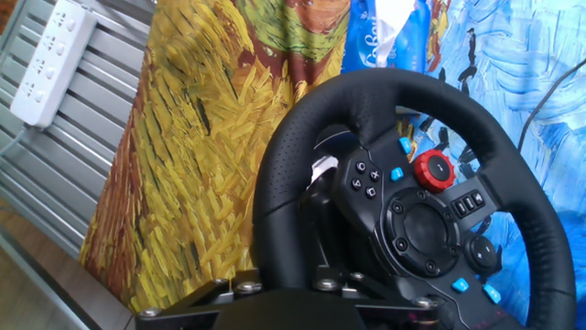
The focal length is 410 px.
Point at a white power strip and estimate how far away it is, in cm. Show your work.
Location: (70, 27)
Edge pixels: (34, 55), (74, 73)
Size in pixels = sqrt((74 - 34)**2 + (73 - 55)**2) = 44 px
True size ~ 7.1 cm
Depth = focal length * true size / size in pixels = 410 * 7.1 / 44 = 66.2 cm
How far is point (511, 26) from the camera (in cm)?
44.3
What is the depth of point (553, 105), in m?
0.42
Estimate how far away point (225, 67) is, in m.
0.56
